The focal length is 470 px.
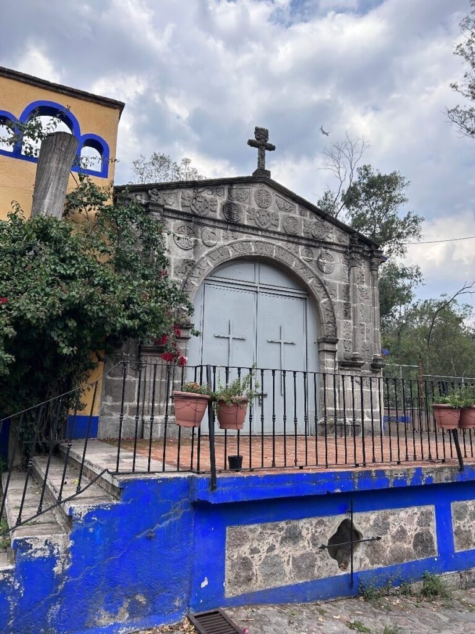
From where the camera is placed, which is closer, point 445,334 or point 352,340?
point 352,340

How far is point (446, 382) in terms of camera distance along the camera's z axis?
5.03m

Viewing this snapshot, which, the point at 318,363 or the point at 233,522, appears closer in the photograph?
the point at 233,522

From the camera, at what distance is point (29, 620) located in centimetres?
271

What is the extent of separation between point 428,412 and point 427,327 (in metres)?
21.6

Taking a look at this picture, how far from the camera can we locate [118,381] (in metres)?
6.40

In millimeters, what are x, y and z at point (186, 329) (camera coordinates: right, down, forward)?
(-740, 175, 6742)

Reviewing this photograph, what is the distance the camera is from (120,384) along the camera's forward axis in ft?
20.9

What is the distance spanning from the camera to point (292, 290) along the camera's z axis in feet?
26.3

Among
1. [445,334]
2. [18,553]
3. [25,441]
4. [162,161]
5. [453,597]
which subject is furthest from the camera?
[445,334]

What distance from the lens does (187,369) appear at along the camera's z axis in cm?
674

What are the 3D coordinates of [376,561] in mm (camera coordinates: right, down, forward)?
(1204, 2120, 4031)

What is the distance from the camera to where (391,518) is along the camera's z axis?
420cm

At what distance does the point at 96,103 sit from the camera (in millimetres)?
7082

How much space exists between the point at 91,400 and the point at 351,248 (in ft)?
17.2

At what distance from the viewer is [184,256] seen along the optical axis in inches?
278

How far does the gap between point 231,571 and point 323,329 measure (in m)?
5.09

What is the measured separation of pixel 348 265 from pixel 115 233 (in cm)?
426

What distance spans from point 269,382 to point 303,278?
1.88 meters

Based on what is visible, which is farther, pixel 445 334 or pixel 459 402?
pixel 445 334

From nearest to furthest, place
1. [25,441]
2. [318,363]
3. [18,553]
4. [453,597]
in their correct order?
[18,553], [453,597], [25,441], [318,363]

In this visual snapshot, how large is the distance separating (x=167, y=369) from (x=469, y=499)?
3.39m

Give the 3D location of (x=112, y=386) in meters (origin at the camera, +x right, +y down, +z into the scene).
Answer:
(-1.71, 0.95, 6.38)
